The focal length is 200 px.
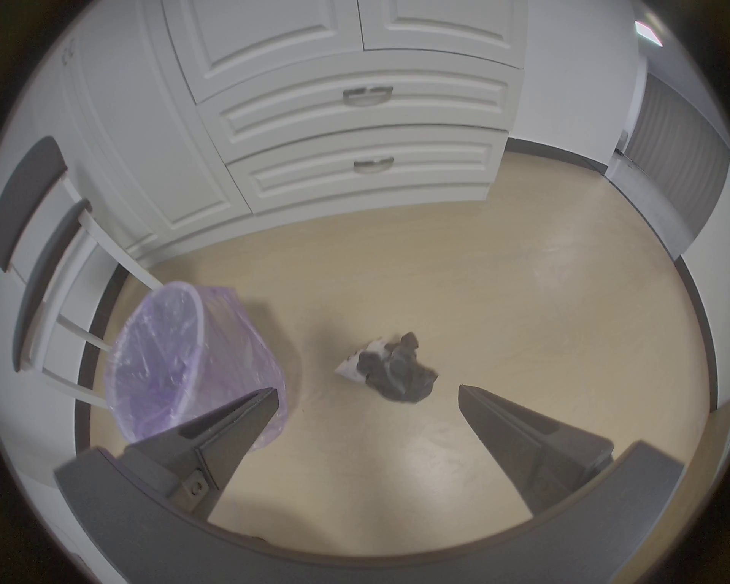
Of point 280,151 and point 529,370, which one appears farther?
point 280,151

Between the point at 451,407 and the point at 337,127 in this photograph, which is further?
the point at 337,127

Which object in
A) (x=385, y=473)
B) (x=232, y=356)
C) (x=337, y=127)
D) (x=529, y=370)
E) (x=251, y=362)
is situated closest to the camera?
(x=232, y=356)

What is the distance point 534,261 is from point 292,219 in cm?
76.8

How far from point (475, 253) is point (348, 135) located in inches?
17.73

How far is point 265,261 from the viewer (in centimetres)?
55.3

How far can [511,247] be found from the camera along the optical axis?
0.490 metres

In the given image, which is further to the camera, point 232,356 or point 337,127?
point 337,127

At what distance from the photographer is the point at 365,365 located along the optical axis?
0.221 metres

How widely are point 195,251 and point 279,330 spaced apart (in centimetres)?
59.5

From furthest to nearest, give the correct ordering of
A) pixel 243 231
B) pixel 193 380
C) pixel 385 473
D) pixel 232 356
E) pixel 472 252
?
1. pixel 243 231
2. pixel 472 252
3. pixel 385 473
4. pixel 232 356
5. pixel 193 380

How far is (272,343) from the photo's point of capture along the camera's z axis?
41.7cm

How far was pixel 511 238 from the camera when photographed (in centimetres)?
50.8

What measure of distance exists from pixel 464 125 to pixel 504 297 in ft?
1.483

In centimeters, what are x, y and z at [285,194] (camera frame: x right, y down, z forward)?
(-23.7, -29.1, 52.8)

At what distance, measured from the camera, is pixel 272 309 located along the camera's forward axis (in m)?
0.464

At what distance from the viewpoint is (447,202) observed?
61.1cm

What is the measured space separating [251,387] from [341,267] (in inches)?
14.12

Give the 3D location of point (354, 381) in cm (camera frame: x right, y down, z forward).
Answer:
(-2.0, 16.7, 35.4)

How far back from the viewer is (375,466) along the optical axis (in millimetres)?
274

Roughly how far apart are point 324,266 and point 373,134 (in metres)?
0.363

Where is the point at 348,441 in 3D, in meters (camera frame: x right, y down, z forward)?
(-0.031, 0.267, 0.303)

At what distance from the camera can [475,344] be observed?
0.370 meters
